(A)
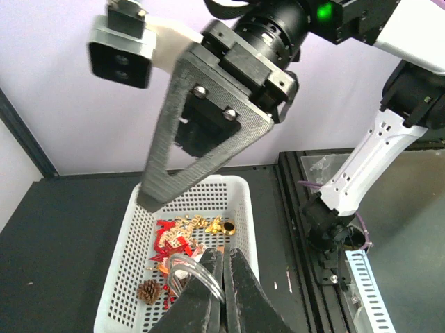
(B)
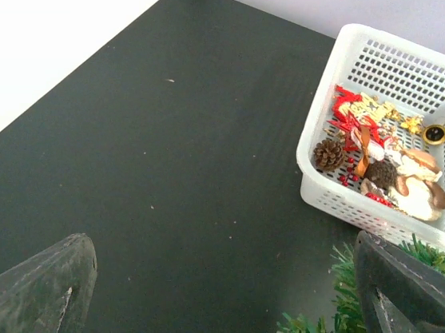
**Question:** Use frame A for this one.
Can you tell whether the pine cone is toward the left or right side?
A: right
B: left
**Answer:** B

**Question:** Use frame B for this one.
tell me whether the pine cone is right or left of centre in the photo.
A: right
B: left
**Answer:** A

